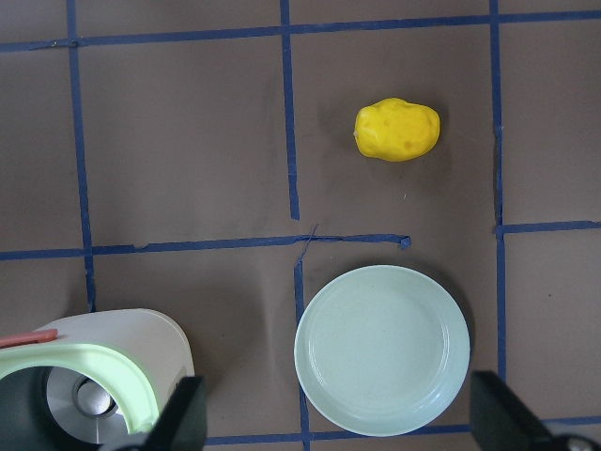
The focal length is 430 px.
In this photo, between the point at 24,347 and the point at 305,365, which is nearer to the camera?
the point at 24,347

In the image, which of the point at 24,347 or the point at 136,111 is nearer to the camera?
the point at 24,347

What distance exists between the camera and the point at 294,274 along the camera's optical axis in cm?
51.1

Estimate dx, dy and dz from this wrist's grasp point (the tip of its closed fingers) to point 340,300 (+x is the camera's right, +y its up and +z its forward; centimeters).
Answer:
(2.9, -2.9, 34.0)

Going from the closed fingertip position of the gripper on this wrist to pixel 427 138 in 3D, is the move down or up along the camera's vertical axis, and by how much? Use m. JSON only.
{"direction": "up", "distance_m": 0.148}

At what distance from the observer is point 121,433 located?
490 millimetres

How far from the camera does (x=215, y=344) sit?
0.517 m

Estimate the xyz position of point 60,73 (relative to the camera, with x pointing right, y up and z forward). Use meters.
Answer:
(-0.280, 0.170, 0.493)

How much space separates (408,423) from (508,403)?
42.3 cm

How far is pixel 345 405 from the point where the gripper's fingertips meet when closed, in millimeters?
381

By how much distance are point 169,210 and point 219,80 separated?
6.32 inches

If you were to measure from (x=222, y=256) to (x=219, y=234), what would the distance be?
0.026m

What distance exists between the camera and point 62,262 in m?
0.510

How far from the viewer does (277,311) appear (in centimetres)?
51.4

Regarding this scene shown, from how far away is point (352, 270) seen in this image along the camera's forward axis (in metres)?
0.501

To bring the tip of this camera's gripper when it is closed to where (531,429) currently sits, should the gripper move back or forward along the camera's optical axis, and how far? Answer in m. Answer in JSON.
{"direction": "back", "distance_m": 0.049}

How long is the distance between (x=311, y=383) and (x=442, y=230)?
0.234m

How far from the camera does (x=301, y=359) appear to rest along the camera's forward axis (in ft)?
1.637

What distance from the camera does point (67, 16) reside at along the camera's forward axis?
0.489 meters

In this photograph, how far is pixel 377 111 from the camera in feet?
1.478

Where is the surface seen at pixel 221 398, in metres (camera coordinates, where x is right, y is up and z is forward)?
(-0.102, -0.212, 0.521)

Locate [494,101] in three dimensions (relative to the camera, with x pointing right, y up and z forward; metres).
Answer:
(0.215, 0.139, 0.496)

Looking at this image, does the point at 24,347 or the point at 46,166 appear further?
the point at 46,166

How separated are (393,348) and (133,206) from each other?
345 mm

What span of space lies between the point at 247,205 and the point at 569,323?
40.7 cm
